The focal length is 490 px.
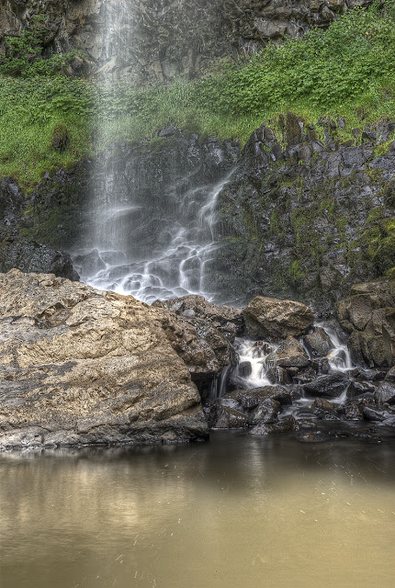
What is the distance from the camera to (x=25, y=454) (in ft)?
19.9

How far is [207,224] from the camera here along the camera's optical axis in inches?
632

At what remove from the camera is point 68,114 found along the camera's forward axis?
20891 millimetres

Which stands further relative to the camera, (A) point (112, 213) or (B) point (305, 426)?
(A) point (112, 213)

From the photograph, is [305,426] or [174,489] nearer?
[174,489]

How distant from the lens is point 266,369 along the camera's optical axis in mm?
9484

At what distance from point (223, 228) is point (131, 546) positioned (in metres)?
13.0

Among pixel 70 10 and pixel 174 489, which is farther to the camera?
pixel 70 10

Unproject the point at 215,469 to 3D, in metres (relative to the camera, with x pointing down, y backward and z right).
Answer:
(1.93, -5.45, 0.20)

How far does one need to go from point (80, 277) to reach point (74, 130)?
8.06m

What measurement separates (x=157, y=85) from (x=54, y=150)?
5684 mm

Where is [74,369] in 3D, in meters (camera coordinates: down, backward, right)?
(1.08, -7.02, -1.74)

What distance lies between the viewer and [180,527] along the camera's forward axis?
146 inches

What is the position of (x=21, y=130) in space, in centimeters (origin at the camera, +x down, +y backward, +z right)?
(-691, -2083, -741)

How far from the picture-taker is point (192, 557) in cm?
319

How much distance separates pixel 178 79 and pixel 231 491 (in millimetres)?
21141

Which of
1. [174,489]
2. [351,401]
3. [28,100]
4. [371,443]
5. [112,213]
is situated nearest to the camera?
[174,489]

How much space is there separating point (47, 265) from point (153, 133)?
27.3 ft

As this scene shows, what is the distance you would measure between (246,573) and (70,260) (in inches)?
501

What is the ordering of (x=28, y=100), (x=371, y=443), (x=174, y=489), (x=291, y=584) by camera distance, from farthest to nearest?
(x=28, y=100)
(x=371, y=443)
(x=174, y=489)
(x=291, y=584)

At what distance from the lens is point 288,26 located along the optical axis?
20656 millimetres

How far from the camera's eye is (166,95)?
21.1 metres

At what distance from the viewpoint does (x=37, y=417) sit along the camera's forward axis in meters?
6.58
